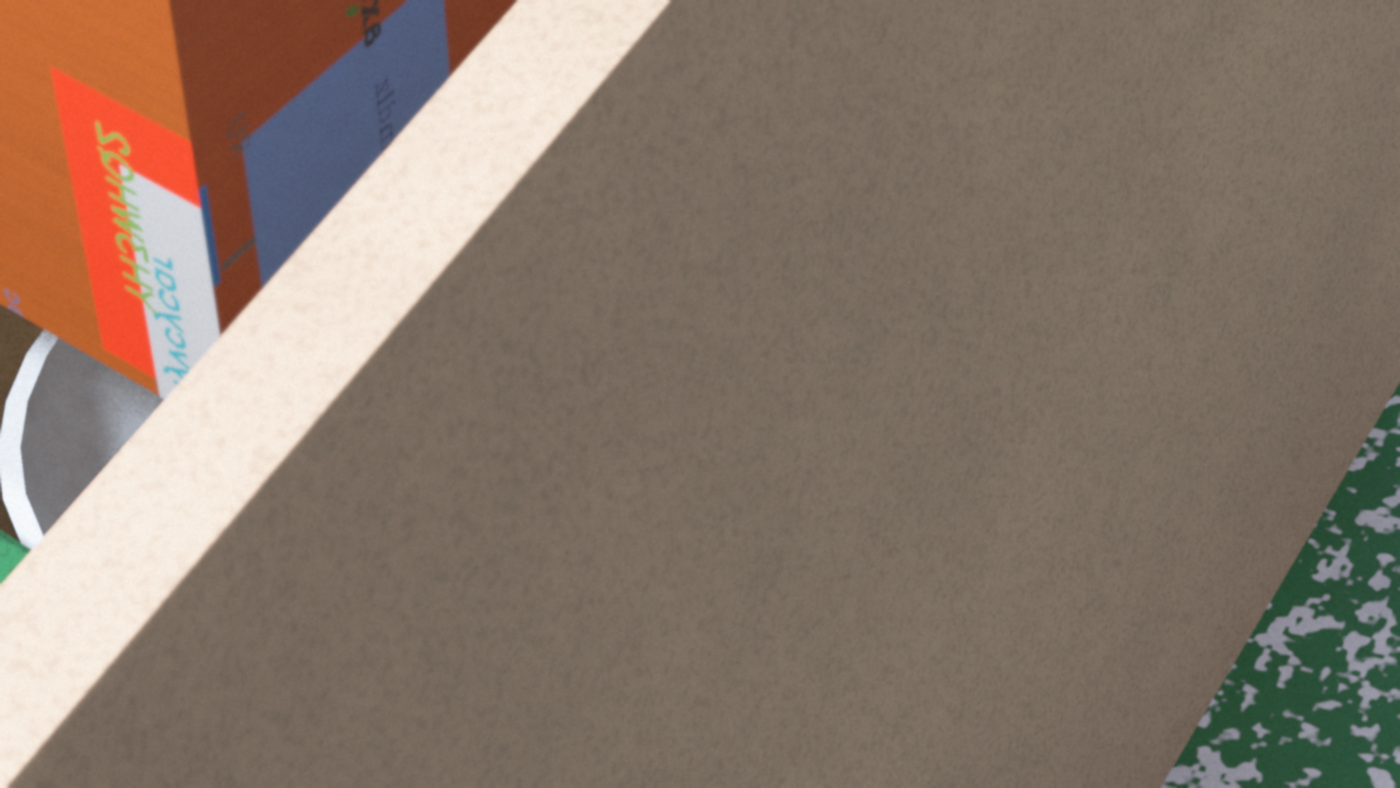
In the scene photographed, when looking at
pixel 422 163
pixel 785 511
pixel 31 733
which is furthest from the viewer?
pixel 785 511

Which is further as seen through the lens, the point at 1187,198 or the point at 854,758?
the point at 1187,198

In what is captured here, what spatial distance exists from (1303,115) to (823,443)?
0.471ft

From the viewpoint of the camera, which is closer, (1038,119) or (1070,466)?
(1038,119)

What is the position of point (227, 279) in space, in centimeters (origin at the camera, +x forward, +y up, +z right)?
(38.6, 1.2, -5.1)

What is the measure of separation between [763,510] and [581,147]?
0.230 ft

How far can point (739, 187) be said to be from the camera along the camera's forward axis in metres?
0.365

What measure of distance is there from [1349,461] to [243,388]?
0.311 metres

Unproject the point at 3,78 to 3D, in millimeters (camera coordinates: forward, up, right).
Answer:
(383, 34, -74)

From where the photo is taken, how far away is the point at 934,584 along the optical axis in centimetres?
44.2

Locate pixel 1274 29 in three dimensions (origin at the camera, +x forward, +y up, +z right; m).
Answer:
(0.495, 0.050, 0.079)

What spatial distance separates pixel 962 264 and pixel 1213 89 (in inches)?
2.92

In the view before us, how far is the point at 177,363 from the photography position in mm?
399

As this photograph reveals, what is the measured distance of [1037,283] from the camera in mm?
444

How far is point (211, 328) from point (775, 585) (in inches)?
2.68

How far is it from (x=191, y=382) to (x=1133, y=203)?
0.184m

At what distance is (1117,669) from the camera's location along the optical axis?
51.2cm

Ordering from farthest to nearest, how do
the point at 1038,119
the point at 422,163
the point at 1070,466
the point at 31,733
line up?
the point at 1070,466
the point at 1038,119
the point at 422,163
the point at 31,733

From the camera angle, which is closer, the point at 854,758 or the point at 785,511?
the point at 785,511

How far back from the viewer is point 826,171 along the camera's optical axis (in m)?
0.382

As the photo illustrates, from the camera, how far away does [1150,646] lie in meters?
0.522

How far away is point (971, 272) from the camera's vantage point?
0.424 meters

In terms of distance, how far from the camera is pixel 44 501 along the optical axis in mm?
502
